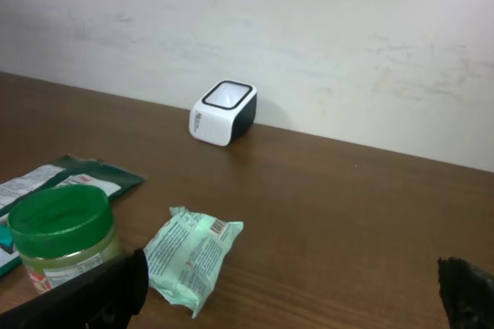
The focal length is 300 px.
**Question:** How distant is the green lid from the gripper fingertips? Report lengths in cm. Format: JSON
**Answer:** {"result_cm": 19.2}

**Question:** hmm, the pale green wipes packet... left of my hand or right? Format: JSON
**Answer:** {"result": "left"}

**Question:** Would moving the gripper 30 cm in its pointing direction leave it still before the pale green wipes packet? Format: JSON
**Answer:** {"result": false}

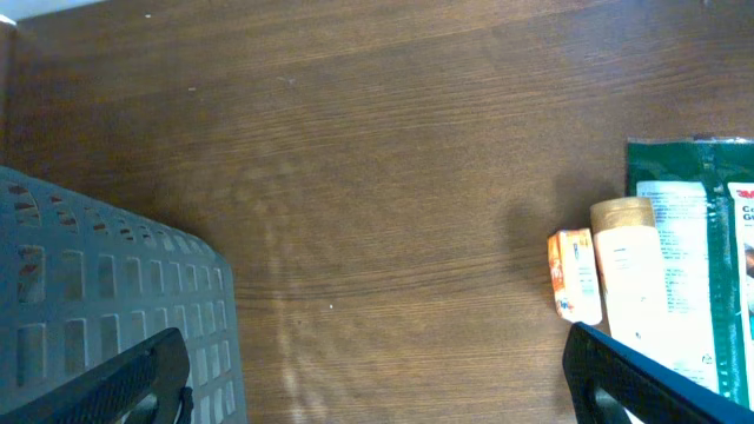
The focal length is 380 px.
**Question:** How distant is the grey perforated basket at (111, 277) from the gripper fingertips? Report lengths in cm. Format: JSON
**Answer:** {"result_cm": 20.4}

